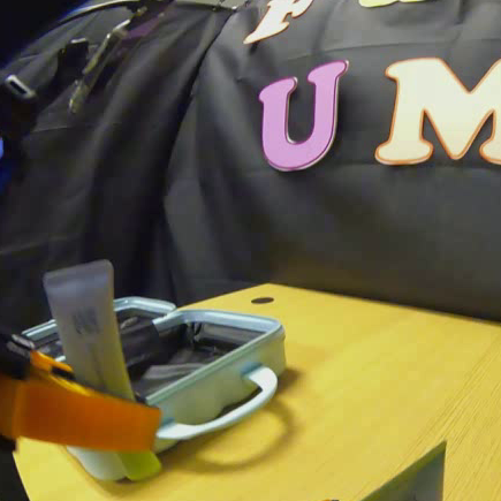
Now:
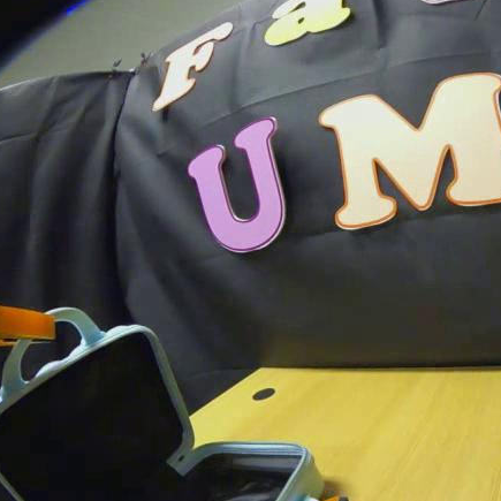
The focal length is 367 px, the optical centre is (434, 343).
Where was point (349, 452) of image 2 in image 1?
[318, 352]
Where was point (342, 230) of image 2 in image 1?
[378, 164]
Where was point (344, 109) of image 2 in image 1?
[410, 66]
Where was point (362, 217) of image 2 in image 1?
[399, 154]
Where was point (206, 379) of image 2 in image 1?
[214, 285]
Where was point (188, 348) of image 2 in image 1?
[206, 252]
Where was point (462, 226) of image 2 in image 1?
[487, 180]
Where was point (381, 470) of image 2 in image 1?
[341, 371]
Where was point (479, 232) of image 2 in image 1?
out of view
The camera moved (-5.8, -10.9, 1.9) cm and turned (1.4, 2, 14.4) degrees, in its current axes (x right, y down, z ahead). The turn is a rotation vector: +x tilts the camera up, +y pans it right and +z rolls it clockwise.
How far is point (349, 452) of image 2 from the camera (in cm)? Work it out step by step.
Same point in image 1: (318, 352)
Lens distortion: too large to triangulate
Estimated depth ≈ 52.2 cm
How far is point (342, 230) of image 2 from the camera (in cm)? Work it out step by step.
Same point in image 1: (378, 164)
Lens distortion: too large to triangulate
Estimated depth ≈ 64.8 cm
